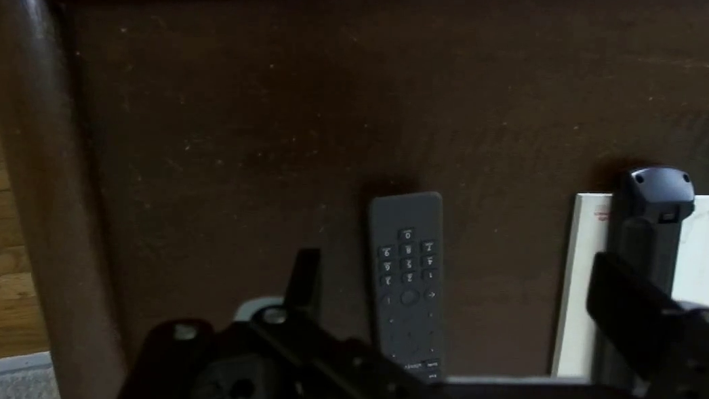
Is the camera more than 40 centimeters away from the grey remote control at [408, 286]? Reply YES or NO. NO
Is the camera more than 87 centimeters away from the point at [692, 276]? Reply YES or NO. NO
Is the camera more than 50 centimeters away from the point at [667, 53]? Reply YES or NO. NO
